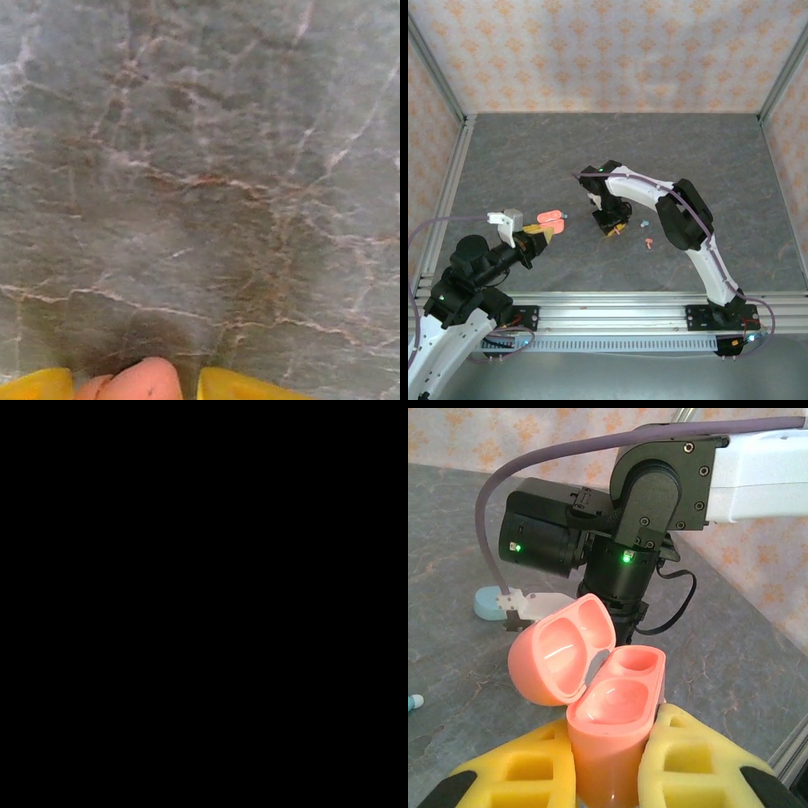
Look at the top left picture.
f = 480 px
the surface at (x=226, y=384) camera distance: 0.082 m.
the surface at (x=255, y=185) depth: 0.066 m.
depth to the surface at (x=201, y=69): 0.057 m.
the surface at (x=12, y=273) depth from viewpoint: 0.074 m.
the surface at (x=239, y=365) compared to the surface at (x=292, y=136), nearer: The surface at (x=292, y=136).
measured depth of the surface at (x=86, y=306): 0.078 m.
